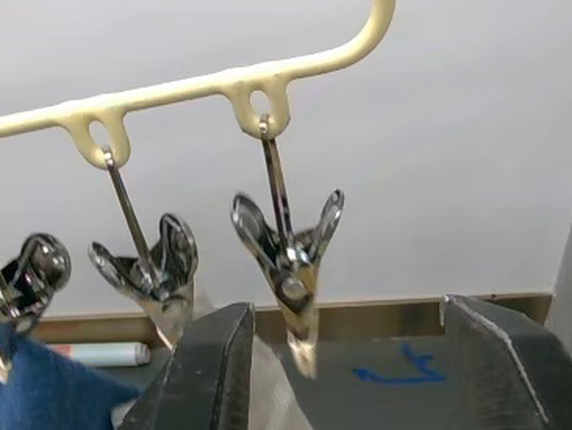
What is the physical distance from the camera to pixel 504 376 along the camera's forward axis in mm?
77

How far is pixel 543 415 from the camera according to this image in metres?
0.067

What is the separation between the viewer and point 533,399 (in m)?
0.069

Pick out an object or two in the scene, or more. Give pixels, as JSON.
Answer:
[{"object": "clip", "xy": [288, 252]}]

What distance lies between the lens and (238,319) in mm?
92

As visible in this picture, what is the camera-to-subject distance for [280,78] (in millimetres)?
190

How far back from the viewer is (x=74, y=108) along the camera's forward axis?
0.632 ft

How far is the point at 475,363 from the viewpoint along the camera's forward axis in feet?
0.290

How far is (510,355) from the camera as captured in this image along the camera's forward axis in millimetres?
77
